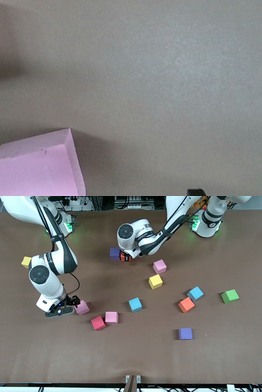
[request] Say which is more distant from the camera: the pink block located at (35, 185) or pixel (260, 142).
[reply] Pixel (260, 142)
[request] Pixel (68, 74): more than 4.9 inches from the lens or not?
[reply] Yes
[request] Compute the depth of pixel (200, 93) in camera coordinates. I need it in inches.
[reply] 11.7 inches
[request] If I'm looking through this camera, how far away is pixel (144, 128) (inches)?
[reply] 11.5 inches
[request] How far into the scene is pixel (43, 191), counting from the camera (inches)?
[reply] 8.9 inches
